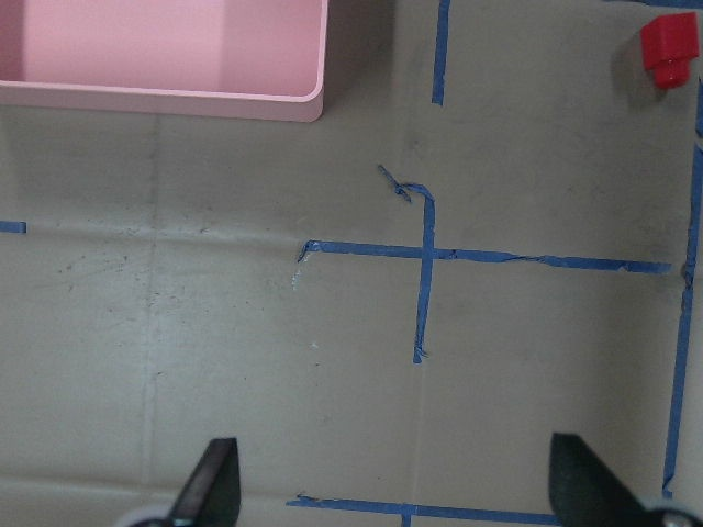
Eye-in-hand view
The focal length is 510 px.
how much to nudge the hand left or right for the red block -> 25.3 cm right
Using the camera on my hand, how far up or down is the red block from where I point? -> 21.6 cm up
